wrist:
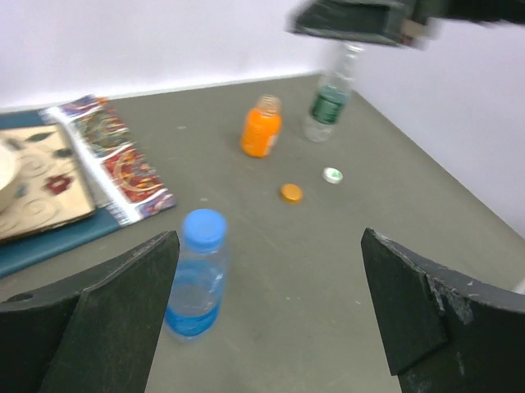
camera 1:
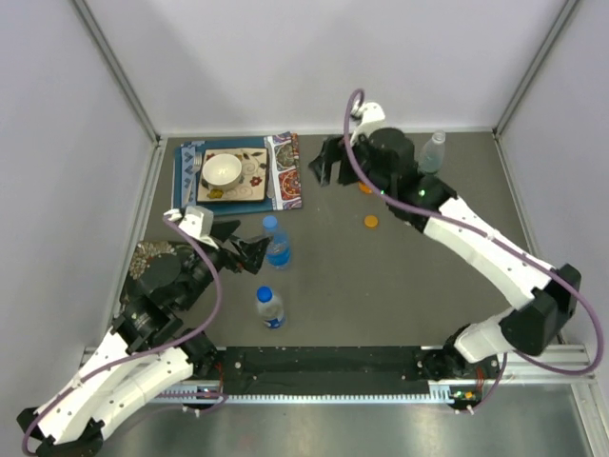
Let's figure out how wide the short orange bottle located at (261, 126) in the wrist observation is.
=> about 6.7 cm
